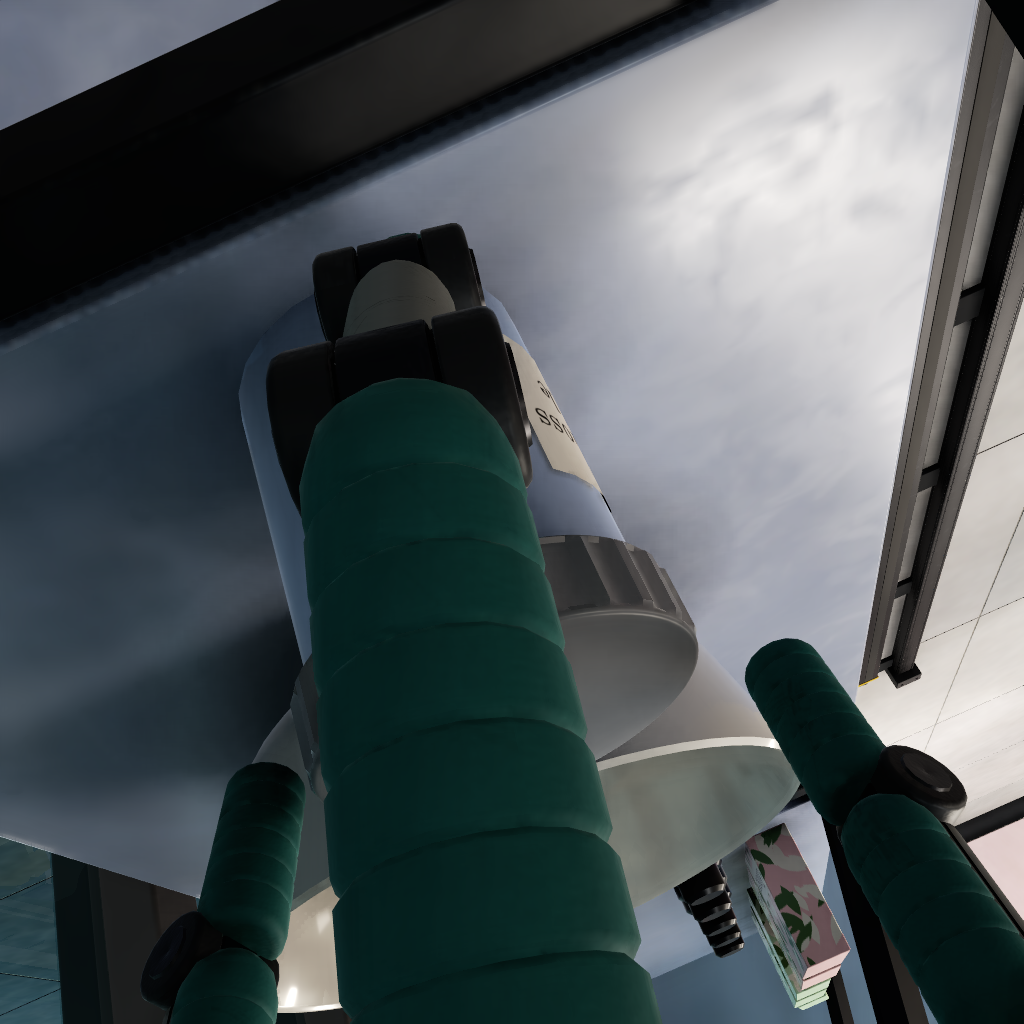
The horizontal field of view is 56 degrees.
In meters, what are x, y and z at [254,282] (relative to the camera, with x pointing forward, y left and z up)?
(0.192, 0.052, 0.046)

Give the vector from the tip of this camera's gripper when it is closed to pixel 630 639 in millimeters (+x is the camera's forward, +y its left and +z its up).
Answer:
(-12, -23, -2)

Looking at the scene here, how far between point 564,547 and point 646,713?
0.173 feet

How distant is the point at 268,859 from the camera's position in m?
0.17

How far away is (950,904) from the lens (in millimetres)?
133

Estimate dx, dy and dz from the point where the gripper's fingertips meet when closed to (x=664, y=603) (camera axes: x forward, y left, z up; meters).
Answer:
(-0.010, -0.029, 0.004)

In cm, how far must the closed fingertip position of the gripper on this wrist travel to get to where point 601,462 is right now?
11.7

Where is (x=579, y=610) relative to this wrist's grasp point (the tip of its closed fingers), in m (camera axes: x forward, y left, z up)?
(-0.025, -0.014, 0.004)

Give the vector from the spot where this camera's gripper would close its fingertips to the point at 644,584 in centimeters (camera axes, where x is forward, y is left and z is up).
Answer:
(-1.4, -2.5, 0.7)

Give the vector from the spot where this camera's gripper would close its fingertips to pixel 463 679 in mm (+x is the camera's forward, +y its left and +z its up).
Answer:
(-123, 0, 11)

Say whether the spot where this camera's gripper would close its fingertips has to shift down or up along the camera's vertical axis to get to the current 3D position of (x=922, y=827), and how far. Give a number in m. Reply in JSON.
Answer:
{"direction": "down", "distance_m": 0.029}

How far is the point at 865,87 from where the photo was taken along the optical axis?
0.677 feet

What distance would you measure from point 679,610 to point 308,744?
6.8 cm

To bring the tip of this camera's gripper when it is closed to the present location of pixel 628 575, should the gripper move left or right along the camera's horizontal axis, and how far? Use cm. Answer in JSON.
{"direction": "right", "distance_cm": 2.3}

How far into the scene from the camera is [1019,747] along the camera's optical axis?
4.06 meters

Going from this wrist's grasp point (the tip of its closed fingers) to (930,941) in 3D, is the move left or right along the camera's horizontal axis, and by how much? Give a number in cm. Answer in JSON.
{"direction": "right", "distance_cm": 6.1}

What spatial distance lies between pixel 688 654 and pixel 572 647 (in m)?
0.03

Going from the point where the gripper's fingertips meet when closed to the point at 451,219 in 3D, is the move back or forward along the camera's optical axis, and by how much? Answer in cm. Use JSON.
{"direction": "forward", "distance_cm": 2.2}

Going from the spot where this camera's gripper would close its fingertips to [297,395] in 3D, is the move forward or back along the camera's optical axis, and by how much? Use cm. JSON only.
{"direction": "back", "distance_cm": 10.6}

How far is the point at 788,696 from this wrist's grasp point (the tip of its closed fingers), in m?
0.06
